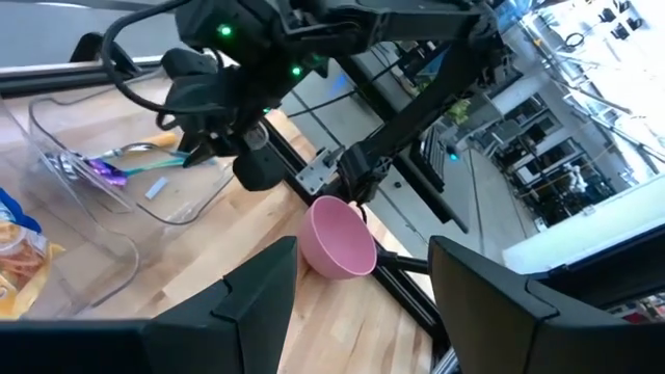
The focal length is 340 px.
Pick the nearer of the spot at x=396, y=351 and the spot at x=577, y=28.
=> the spot at x=396, y=351
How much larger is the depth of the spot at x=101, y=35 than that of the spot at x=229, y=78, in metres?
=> 0.127 m
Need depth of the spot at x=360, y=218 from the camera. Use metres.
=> 0.625 m
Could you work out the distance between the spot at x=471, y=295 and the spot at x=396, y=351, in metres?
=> 0.587 m
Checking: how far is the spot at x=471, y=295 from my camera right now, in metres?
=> 0.080 m
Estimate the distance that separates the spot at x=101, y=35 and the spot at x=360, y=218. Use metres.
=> 0.490 m
